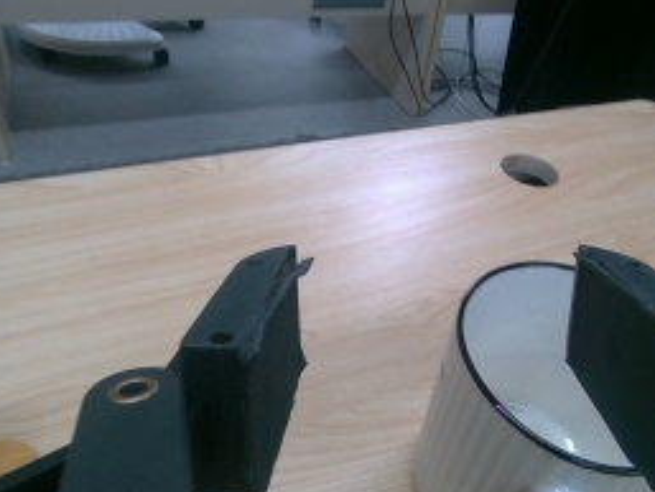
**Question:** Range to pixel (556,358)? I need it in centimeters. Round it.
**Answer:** 23 centimeters

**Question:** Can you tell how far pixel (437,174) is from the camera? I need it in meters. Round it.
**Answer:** 0.43 meters

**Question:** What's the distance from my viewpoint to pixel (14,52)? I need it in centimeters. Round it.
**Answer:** 185 centimeters

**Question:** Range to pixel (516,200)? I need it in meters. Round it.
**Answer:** 0.41 meters

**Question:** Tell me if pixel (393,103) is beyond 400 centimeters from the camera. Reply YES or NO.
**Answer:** NO

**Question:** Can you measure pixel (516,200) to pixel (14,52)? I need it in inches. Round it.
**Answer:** 76 inches

